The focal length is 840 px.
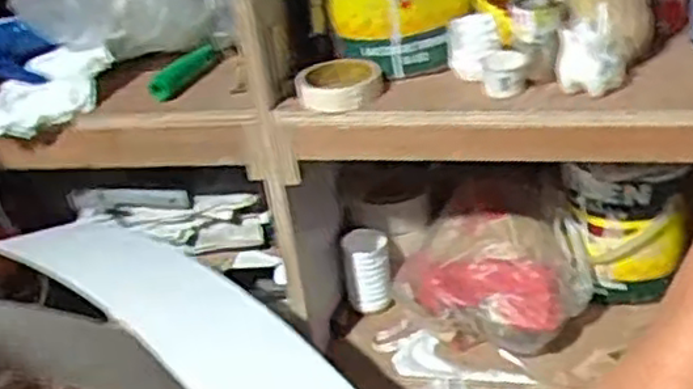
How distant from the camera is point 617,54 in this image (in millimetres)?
854

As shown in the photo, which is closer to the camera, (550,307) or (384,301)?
(550,307)

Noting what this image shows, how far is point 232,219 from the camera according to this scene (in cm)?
109.3

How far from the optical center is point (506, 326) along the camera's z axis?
1.004 meters

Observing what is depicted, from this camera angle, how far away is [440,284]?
103.7cm

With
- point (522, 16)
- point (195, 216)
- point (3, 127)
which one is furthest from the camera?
point (195, 216)

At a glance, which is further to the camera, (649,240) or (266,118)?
(649,240)

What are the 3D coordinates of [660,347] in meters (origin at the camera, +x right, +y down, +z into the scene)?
(0.144, 0.070, 0.380)

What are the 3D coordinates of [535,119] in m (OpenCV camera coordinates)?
(0.187, -0.074, 0.824)

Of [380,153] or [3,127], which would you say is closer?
[380,153]

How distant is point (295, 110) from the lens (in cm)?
89.2

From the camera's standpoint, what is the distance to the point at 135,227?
3.638ft

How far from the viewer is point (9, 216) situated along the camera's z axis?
3.747 ft

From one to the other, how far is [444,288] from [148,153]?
385 millimetres

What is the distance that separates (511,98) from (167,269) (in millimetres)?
413

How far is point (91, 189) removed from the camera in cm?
109.2

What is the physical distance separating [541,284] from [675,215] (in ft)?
0.607

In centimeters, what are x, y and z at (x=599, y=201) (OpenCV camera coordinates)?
(31.1, 0.8, 102.1)

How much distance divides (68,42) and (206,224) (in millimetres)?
277

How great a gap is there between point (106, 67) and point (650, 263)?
70.8 centimetres

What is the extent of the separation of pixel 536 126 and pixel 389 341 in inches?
15.50

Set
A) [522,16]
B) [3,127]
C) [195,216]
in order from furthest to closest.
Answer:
[195,216]
[3,127]
[522,16]

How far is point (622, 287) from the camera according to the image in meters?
1.090
